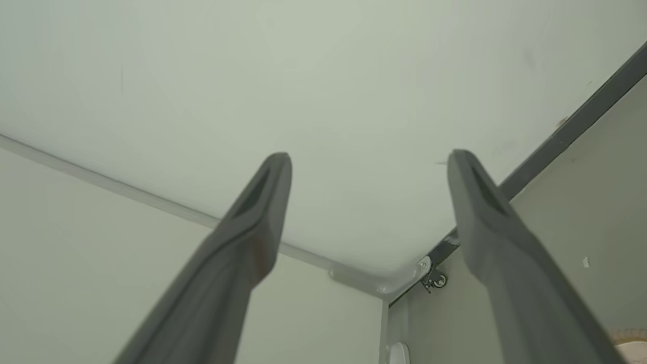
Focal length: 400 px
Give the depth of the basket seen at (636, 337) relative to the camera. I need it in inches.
13.9 inches
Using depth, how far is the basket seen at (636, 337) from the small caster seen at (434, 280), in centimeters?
60.2 centimeters
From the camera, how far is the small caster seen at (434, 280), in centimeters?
94.7 centimeters
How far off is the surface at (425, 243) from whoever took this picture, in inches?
38.0 inches
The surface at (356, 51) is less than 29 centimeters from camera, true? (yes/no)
no
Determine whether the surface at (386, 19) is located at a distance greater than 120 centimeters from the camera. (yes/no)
no
